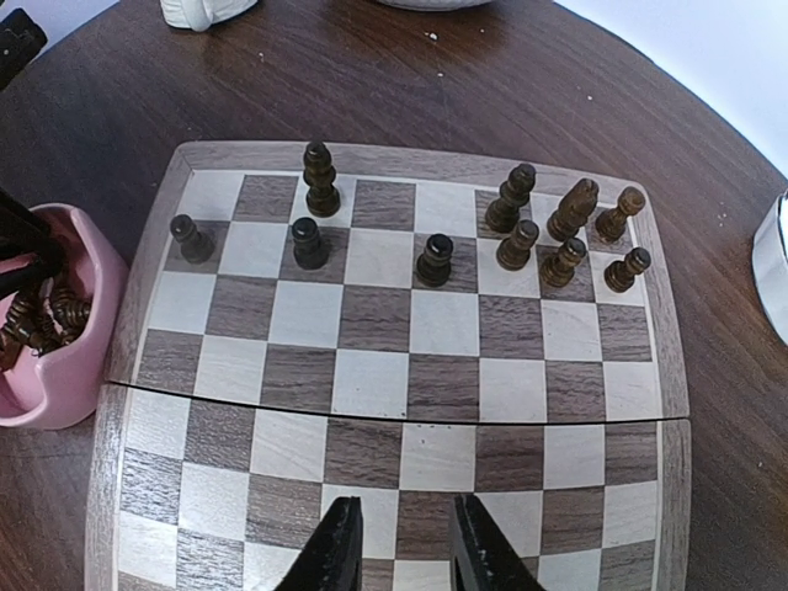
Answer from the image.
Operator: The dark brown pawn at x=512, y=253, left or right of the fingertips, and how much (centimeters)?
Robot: Right by 5.0 cm.
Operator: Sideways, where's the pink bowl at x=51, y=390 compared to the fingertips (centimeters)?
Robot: Left by 15.4 cm.
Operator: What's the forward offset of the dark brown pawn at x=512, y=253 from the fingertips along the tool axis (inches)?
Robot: About 4.6 in.
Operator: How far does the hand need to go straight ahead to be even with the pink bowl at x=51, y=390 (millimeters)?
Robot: About 43 mm.
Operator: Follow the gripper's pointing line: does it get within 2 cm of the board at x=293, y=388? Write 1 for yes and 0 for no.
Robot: 0
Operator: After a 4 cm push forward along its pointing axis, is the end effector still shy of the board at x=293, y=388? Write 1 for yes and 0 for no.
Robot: 1
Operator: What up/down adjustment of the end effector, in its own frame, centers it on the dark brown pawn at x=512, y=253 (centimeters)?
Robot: Up by 2.9 cm.
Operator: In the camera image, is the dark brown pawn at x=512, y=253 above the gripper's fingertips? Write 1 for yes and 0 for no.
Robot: 1.
